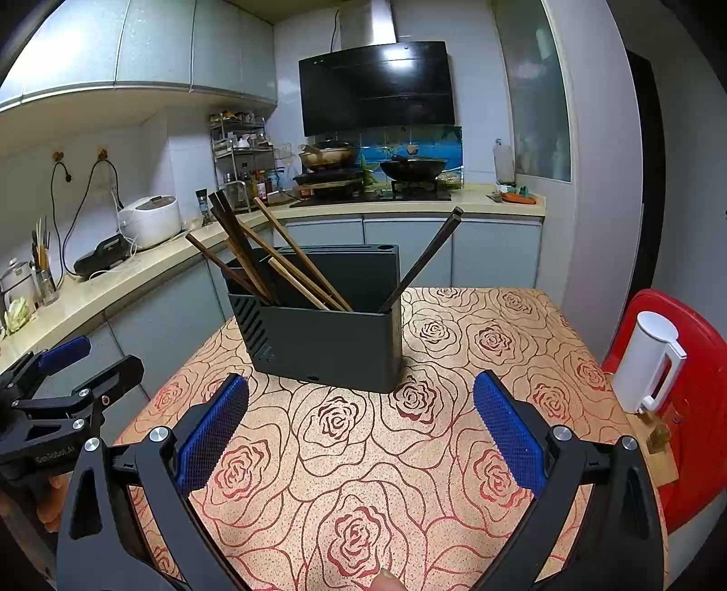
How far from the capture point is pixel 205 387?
0.35m

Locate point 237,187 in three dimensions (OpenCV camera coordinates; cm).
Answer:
(-66.0, -57.0, 129.0)

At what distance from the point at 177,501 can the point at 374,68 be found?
1.68m

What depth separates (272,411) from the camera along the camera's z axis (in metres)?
0.31

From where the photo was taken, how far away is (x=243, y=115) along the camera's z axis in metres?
1.26

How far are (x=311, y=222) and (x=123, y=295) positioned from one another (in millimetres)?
827

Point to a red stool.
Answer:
(699, 408)

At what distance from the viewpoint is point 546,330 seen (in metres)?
0.40

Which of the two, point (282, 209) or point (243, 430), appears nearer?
point (243, 430)

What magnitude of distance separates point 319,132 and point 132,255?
45.71 inches

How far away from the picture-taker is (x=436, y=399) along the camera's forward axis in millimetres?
309

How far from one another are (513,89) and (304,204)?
127.6 centimetres

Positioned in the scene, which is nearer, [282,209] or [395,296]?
[395,296]

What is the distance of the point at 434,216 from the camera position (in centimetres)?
104.9

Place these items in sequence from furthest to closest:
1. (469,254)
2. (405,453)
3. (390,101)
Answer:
(390,101) → (469,254) → (405,453)

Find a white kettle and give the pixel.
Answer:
(649, 364)

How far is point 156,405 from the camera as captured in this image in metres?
0.30

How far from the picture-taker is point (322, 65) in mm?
1177

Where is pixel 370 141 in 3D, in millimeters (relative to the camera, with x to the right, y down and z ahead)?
(41, -892, 1456)
